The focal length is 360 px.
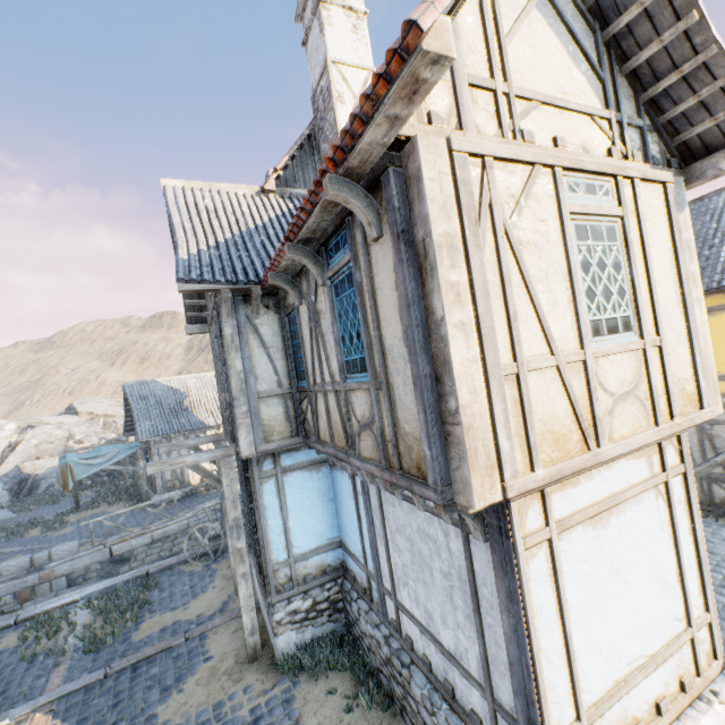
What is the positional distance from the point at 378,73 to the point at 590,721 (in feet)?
18.6

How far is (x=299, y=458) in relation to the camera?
745cm

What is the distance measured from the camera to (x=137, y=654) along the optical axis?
7.55 m

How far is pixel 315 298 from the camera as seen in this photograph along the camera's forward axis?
5238mm

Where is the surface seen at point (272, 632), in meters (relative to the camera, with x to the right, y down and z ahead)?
(-1.74, 5.23, 7.02)

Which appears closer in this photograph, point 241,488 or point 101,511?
point 241,488

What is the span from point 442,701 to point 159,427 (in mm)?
18466

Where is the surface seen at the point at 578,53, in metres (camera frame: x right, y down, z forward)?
(2.41, -3.44, 4.04)

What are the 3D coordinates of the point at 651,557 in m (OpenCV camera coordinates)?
(3.21, 2.17, 4.02)

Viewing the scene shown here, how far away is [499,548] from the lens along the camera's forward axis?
3.31 metres

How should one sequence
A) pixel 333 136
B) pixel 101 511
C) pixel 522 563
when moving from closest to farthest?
pixel 522 563, pixel 333 136, pixel 101 511

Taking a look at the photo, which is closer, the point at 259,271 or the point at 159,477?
the point at 259,271

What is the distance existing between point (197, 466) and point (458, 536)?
5.06 metres

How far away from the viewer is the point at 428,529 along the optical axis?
443 cm

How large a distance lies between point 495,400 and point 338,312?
92.3 inches

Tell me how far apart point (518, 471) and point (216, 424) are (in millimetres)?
19957

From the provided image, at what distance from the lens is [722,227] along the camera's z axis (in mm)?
9914

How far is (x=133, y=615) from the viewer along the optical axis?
8.66m

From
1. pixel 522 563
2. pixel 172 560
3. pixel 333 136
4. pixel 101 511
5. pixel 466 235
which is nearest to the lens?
pixel 466 235

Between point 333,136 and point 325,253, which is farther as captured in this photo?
point 333,136

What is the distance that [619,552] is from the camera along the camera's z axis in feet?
12.5

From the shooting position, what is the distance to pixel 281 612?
6879 millimetres

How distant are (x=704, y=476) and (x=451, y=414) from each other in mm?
11249
